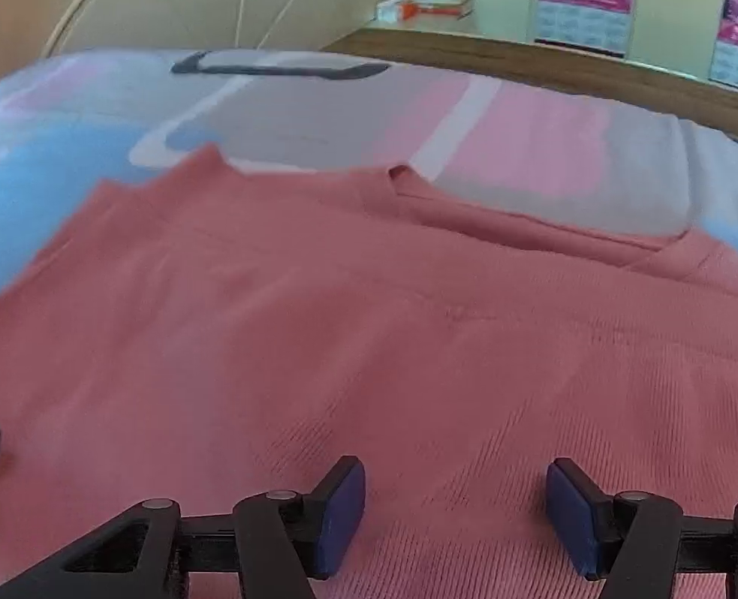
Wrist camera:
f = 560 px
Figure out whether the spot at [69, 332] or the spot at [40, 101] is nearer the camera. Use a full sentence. Of the spot at [69, 332] and the spot at [40, 101], the one nearer the lens is the spot at [69, 332].
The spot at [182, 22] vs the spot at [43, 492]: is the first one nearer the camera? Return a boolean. False
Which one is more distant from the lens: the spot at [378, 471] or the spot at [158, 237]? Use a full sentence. Comparing the spot at [378, 471] with the spot at [158, 237], the object at greater depth is the spot at [158, 237].
